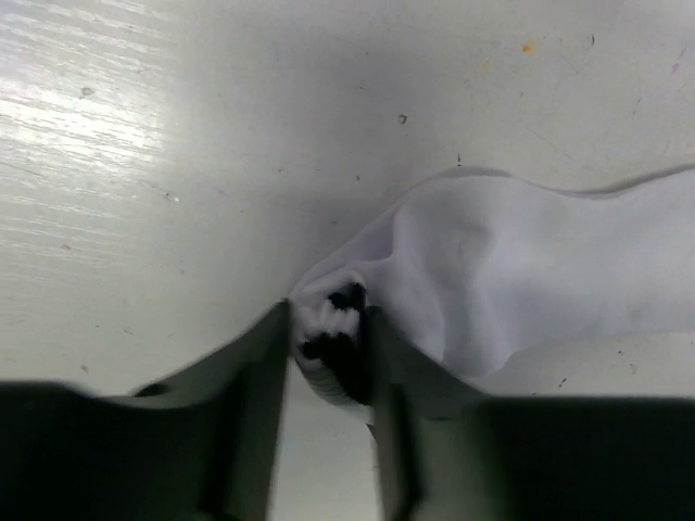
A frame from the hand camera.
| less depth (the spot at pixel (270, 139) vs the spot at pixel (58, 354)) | The spot at pixel (270, 139). |
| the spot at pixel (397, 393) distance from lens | 86 mm. |
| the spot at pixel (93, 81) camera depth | 109 mm. |
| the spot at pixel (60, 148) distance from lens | 116 mm. |
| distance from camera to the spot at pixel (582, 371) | 221 mm. |
